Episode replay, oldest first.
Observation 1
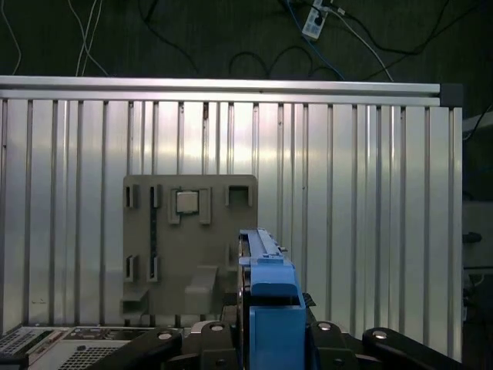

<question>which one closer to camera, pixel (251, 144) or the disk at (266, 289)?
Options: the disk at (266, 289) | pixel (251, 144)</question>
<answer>the disk at (266, 289)</answer>
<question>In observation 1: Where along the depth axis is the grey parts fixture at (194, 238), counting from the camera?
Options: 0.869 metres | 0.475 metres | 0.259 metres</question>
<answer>0.475 metres</answer>
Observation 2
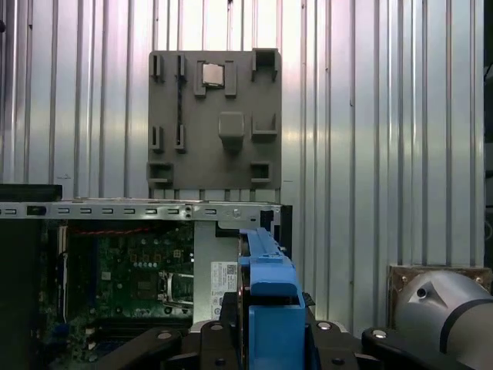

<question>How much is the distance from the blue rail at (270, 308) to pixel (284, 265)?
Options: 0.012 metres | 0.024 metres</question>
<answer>0.024 metres</answer>
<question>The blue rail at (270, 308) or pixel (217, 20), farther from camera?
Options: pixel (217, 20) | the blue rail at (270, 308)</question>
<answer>pixel (217, 20)</answer>
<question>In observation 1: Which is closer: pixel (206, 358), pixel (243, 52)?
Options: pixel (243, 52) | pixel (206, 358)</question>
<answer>pixel (206, 358)</answer>
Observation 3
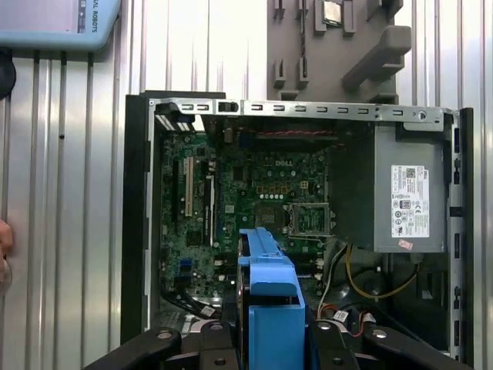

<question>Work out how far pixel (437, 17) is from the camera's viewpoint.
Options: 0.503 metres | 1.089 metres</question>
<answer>0.503 metres</answer>
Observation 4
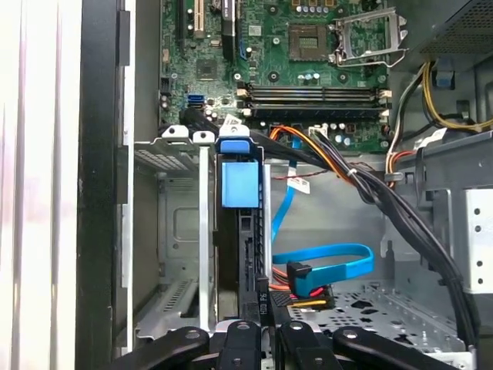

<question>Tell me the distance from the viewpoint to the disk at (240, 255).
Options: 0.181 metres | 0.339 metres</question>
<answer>0.181 metres</answer>
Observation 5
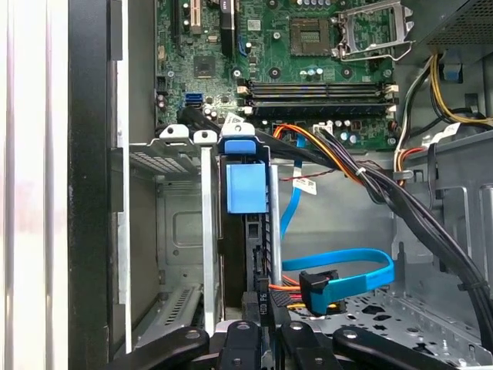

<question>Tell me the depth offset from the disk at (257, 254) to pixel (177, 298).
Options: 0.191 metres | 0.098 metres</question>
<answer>0.098 metres</answer>
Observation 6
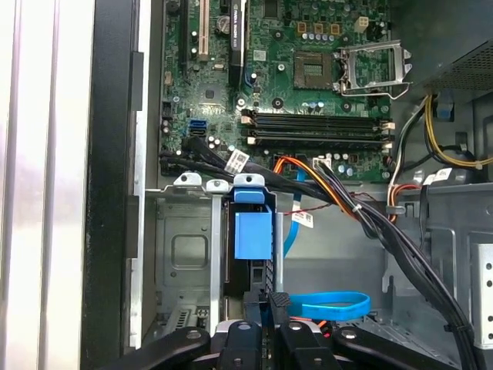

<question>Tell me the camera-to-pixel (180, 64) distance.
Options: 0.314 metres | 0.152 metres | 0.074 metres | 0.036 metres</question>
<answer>0.314 metres</answer>
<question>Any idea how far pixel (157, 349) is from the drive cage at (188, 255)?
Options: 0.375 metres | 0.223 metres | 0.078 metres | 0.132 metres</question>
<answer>0.223 metres</answer>
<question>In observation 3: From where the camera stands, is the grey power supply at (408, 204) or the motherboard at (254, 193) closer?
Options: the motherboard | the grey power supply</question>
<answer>the grey power supply</answer>
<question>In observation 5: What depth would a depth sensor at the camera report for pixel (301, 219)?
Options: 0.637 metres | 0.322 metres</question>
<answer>0.322 metres</answer>
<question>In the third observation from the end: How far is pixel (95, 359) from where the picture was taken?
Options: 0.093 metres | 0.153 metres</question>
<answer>0.153 metres</answer>
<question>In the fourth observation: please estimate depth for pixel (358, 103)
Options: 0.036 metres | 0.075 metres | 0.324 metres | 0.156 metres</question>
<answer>0.324 metres</answer>
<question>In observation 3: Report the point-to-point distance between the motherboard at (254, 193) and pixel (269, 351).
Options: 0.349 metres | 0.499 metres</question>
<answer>0.349 metres</answer>
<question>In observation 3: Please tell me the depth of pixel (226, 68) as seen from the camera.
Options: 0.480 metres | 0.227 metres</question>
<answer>0.480 metres</answer>
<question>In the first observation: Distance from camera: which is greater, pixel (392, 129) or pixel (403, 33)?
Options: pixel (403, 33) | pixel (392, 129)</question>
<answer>pixel (403, 33)</answer>
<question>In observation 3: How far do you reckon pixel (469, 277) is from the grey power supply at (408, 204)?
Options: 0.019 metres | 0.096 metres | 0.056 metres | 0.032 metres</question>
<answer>0.096 metres</answer>
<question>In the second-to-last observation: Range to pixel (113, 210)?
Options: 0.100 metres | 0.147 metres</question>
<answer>0.147 metres</answer>
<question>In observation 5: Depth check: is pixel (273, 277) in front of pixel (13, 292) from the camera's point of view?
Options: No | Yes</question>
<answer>Yes</answer>
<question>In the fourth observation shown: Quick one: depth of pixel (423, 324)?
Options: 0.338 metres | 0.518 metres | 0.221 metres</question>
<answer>0.221 metres</answer>
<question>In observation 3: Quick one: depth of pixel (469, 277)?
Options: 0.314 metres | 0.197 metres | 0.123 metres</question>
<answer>0.314 metres</answer>
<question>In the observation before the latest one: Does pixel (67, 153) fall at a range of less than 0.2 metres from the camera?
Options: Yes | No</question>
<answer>Yes</answer>
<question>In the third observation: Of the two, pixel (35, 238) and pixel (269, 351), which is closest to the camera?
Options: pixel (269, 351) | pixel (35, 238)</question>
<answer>pixel (269, 351)</answer>
